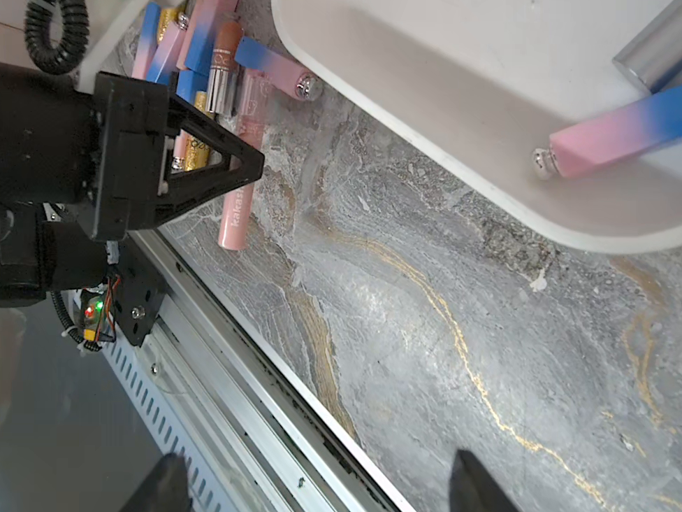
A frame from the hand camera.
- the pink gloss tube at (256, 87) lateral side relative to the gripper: left
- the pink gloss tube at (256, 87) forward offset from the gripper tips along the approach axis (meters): 0.29
